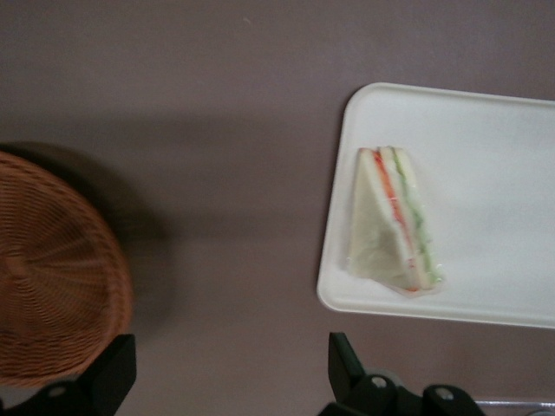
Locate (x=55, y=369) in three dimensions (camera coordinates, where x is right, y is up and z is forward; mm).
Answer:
(-266, -187, 397)

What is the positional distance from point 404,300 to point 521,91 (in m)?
0.259

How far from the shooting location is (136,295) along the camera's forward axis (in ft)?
1.368

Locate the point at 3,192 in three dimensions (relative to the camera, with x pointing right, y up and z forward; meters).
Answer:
(-0.287, 0.020, 0.348)

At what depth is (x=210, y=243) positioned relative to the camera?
392 millimetres

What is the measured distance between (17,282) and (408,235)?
1.487 ft

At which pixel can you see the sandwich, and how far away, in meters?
(391,221), 0.360 meters

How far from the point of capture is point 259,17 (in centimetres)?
31.3

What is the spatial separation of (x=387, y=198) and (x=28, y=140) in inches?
15.24

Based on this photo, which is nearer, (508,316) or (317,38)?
(317,38)

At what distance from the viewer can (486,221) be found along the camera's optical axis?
38.1 centimetres

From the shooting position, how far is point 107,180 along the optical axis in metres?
0.366

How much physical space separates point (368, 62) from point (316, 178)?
0.124 m

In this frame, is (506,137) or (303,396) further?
(303,396)

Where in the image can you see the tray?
(485, 173)

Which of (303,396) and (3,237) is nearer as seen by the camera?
(3,237)

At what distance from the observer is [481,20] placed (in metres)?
0.313

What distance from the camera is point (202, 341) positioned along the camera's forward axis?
0.442 m

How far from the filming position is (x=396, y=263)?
375mm
